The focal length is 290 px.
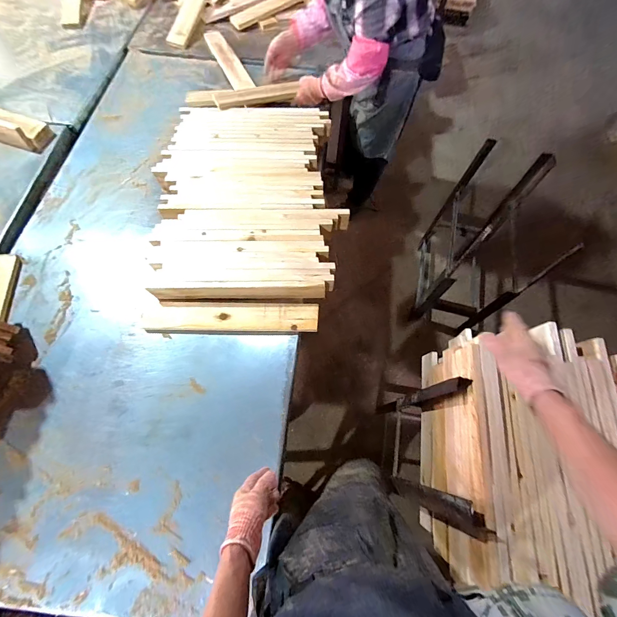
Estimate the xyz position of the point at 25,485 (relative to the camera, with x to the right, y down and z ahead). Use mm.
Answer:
(-657, 411, 682)

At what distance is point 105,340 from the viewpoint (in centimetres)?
82.0

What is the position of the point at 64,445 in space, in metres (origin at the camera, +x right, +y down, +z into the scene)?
(-0.592, 0.332, 0.712)

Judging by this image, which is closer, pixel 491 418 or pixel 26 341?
pixel 491 418

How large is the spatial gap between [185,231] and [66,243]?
411 mm

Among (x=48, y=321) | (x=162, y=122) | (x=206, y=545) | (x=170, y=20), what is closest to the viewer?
(x=206, y=545)

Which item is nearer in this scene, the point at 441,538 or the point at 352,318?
the point at 441,538

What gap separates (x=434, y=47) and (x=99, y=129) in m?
1.280

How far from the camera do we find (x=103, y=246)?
3.019 feet

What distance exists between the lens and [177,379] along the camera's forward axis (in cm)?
78.4

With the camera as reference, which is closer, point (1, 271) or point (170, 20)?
point (1, 271)

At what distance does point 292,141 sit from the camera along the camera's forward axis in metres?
1.024

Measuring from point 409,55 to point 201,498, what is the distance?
146.7 centimetres

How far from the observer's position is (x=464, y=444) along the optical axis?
0.702 m

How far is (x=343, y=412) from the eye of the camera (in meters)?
1.411

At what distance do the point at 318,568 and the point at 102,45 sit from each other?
77.71 inches

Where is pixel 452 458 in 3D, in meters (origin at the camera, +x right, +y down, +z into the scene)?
(0.364, 0.379, 0.742)

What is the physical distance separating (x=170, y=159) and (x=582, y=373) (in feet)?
4.386

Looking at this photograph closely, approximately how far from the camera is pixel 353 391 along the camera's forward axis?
1407mm

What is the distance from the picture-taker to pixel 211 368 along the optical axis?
0.800 m

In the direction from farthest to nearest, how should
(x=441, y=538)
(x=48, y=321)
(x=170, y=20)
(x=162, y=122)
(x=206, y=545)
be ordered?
(x=170, y=20) > (x=162, y=122) > (x=48, y=321) > (x=441, y=538) > (x=206, y=545)

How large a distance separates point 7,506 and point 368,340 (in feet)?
4.291

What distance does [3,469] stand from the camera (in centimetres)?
69.7
